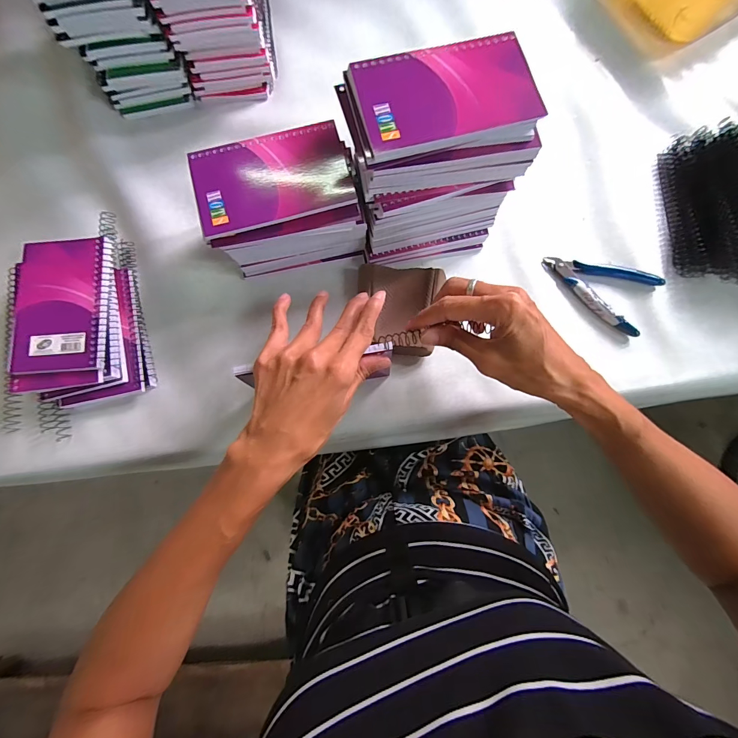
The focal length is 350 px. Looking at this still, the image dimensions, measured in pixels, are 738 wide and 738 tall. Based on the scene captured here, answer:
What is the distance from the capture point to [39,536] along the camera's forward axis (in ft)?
4.131

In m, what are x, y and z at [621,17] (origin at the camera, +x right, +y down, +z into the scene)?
(0.313, -0.435, 0.435)

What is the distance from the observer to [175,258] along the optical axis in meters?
0.380

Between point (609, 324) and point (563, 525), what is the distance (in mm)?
1019

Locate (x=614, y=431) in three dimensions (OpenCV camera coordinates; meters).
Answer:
(0.174, 0.044, 0.248)

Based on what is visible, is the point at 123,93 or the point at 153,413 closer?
the point at 153,413

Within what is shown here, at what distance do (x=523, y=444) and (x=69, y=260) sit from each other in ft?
3.976

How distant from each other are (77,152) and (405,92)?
391 mm

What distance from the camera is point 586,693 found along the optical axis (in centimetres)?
17.3

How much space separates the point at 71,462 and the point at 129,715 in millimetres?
224

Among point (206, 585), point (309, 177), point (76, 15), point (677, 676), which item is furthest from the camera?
point (677, 676)

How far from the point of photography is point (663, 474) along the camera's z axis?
0.252 m

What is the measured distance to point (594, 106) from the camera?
411 mm

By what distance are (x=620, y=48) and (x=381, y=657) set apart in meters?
0.675

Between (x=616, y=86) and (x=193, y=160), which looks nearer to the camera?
(x=193, y=160)

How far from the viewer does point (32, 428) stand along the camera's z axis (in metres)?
0.336

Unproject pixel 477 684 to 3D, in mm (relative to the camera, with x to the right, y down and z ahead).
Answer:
(59, 170, 189)

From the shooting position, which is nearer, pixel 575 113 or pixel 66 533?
pixel 575 113

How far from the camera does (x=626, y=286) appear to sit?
375 mm

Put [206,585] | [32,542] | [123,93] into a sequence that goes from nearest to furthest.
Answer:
[206,585] < [123,93] < [32,542]

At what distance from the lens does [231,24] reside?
349 mm

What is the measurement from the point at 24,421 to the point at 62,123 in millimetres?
343

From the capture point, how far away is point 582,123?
1.334ft
